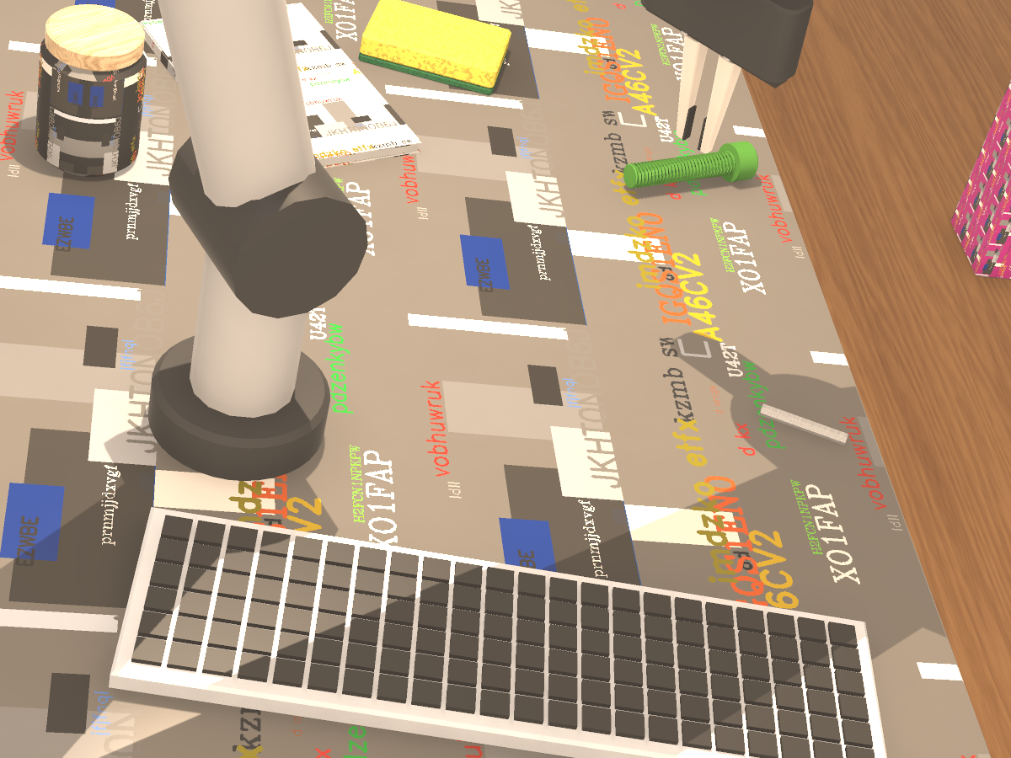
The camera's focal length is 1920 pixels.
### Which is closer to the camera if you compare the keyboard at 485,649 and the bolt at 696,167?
keyboard

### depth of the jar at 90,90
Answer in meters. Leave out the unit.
1.32

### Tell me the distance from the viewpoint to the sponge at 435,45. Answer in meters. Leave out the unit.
1.56

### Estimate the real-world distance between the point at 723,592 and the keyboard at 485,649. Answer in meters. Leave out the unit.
0.18

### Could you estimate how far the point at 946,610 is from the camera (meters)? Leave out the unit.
2.13

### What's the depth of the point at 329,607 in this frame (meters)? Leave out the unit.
1.08

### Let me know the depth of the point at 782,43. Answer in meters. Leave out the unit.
1.14

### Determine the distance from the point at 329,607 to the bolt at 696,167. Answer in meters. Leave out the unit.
0.58

